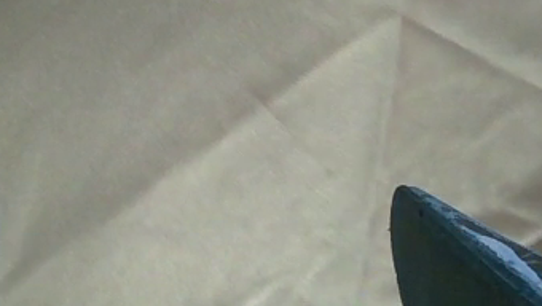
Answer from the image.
**Question:** Give the depth of the cloth at (149, 54) relative to the camera. In cm, please. A rough figure will do. Digits only.
**Answer:** 18

**Question:** Need depth of the spot at pixel (428, 26) from the camera. In cm, please. A rough figure will do. Digits only.
**Answer:** 24

**Question:** How far is the spot at pixel (239, 7) away from the cloth at (149, 54)? In cm, please. A rough figure will do. Digits only.
**Answer:** 3

**Question:** If I'm looking through this camera, how far away is the spot at pixel (471, 176)? In cm, please. A rough figure will do. Digits only.
**Answer:** 30

**Question:** farther from camera: the spot at pixel (121, 67) or the spot at pixel (276, 78)?
**Answer:** spot at pixel (276, 78)

